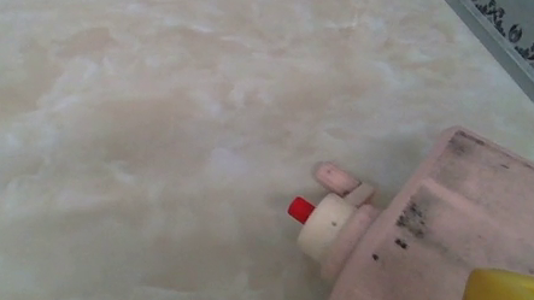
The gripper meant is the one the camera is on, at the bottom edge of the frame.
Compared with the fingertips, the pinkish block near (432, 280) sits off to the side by sixty-two millimetres to the right.
